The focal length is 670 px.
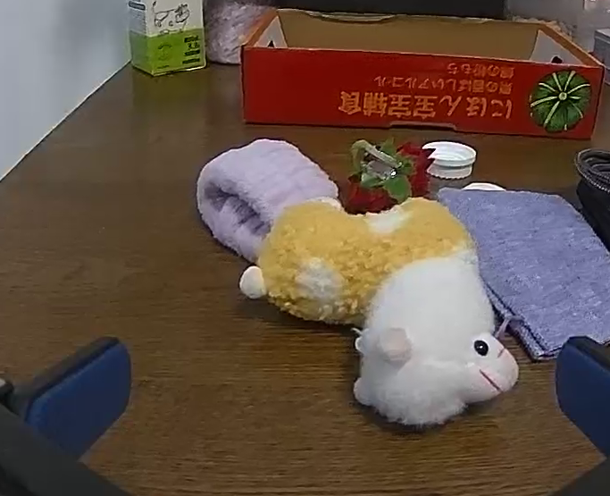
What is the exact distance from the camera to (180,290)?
35.6 cm

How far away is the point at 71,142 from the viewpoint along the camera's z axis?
21.82 inches

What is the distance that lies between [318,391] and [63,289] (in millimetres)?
158

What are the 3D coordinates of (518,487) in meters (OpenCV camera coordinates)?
(0.080, 0.093, 0.234)

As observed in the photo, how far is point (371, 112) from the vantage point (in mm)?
575

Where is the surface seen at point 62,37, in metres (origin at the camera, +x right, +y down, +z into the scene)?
(-0.358, -0.299, 0.895)

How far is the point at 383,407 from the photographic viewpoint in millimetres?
254

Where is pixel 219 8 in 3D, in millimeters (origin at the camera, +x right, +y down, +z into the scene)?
(-106, -287, 766)

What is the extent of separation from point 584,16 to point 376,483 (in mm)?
761

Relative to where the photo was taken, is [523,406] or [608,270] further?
[608,270]

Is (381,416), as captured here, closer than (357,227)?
Yes

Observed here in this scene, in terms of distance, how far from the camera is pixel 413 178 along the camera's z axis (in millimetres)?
409

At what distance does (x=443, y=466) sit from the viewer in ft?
0.81

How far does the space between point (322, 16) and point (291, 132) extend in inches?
9.73

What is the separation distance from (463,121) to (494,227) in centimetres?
21.9

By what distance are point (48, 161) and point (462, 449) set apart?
0.41m

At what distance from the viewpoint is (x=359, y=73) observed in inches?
21.97

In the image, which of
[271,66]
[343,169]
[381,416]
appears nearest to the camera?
[381,416]

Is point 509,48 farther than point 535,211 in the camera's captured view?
Yes

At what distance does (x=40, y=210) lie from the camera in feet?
1.43

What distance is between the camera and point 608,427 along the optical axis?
0.12 metres

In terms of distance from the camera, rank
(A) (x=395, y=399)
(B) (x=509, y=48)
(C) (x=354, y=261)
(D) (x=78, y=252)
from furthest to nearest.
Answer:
(B) (x=509, y=48) → (D) (x=78, y=252) → (C) (x=354, y=261) → (A) (x=395, y=399)

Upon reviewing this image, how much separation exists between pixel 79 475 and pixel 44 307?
0.936ft
